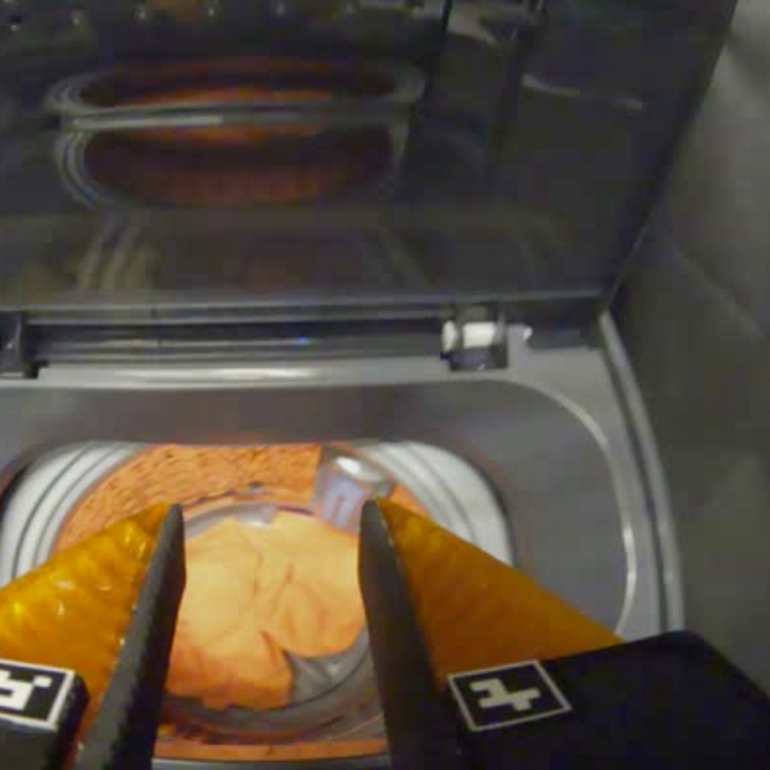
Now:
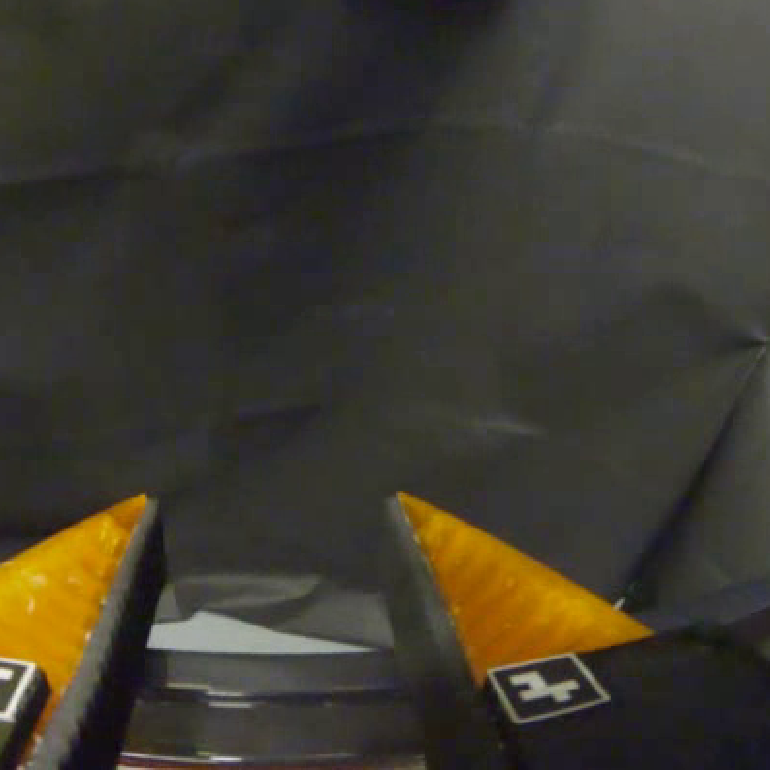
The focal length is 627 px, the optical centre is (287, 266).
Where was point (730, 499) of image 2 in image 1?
[689, 182]
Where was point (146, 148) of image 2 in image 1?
out of view
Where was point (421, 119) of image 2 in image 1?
out of view
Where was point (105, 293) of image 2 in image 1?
out of view
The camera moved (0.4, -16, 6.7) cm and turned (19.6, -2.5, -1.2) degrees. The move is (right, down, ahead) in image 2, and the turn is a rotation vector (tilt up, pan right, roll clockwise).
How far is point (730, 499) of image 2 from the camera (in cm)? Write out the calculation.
Same point in image 1: (689, 182)
Lens distortion: too large to triangulate
Depth: about 43.2 cm
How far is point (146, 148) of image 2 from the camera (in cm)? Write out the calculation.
Same point in image 1: out of view, so can't triangulate
Depth: about 42.9 cm
